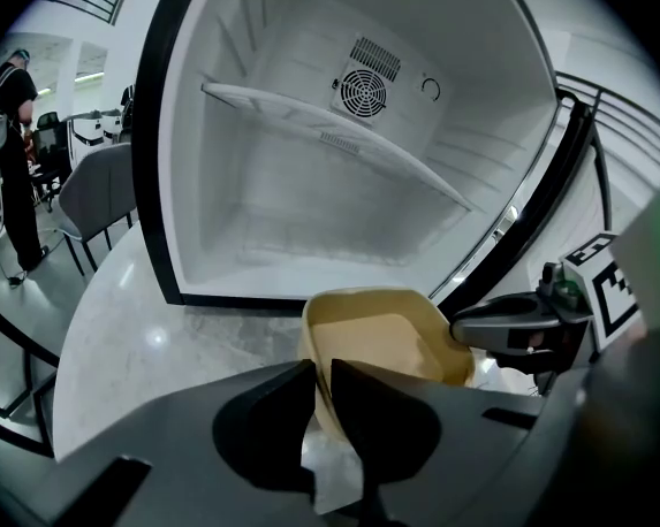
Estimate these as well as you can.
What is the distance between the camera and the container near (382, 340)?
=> 160 millimetres
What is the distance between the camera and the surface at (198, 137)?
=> 99 millimetres
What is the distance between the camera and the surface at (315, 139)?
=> 264 millimetres
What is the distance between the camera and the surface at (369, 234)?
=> 401 millimetres
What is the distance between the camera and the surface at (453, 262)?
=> 262 millimetres
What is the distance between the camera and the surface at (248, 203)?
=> 293 millimetres
